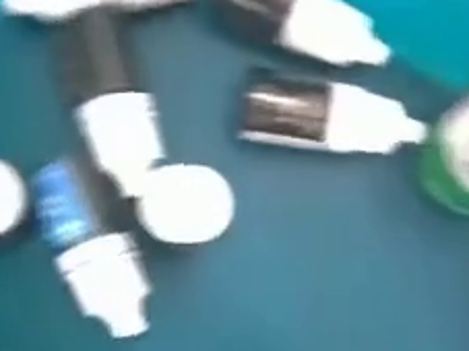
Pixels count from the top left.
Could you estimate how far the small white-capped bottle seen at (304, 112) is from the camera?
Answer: approx. 169 millimeters
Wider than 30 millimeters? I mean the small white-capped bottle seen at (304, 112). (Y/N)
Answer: N
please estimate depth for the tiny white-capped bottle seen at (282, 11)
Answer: approx. 171 millimeters
